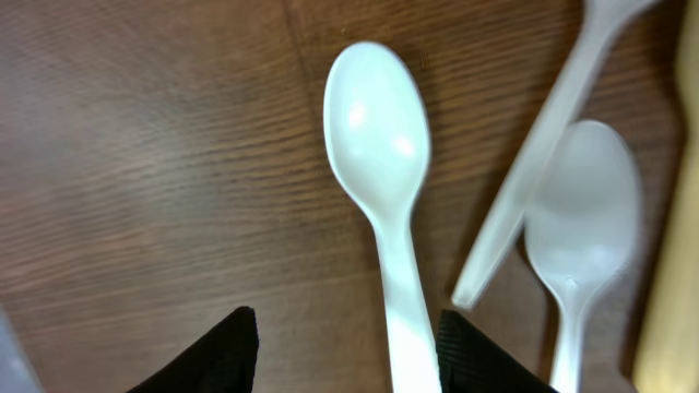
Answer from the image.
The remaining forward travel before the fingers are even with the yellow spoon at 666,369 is 2.4 centimeters.
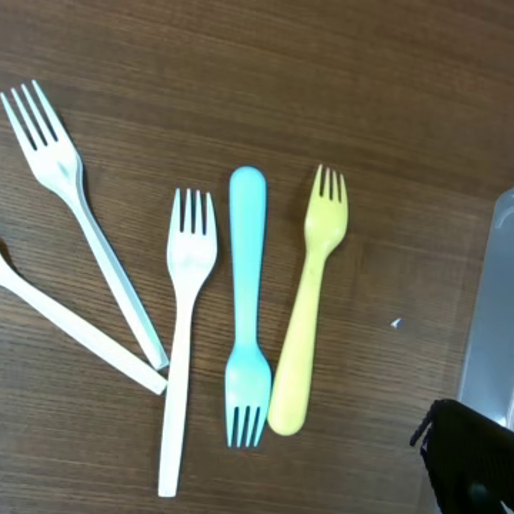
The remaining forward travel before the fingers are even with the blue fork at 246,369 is 12.8 centimeters.
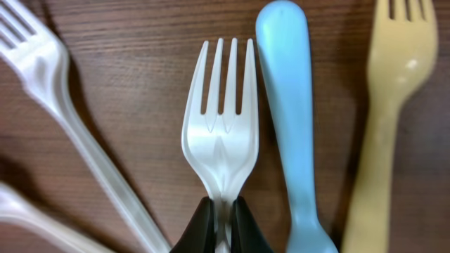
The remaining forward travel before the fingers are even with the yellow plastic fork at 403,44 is 2.5 centimeters.
